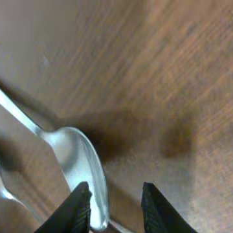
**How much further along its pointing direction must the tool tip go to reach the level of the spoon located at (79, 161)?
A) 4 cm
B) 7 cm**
A

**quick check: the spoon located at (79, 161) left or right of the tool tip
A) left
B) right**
A

